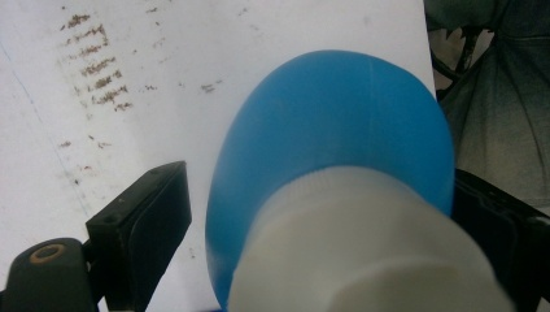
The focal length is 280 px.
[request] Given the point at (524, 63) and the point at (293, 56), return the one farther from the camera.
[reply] point at (524, 63)
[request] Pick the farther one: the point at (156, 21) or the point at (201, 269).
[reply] point at (201, 269)
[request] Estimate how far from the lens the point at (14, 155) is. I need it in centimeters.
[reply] 22.8
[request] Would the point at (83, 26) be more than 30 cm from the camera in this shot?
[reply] no
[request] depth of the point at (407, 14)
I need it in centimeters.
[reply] 19.7
